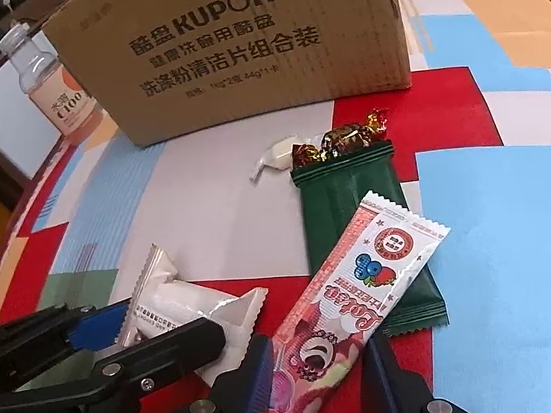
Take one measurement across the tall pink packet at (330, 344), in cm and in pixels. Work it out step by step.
Real span ≈ 3.1 cm
Endpoints: (287, 314), (355, 361)
Span in pixels = √((355 − 287)² + (361 − 314)²) = 83 px
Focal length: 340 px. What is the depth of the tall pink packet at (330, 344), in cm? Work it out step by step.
Distance = focal length × real span ÷ span in pixels = 340 × 3.1 ÷ 83 = 12.7 cm
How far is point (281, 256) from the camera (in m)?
0.16
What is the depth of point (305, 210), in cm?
16.4
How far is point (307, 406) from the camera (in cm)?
11.4
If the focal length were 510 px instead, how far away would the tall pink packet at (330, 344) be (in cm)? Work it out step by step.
Distance = focal length × real span ÷ span in pixels = 510 × 3.1 ÷ 83 = 19.0 cm
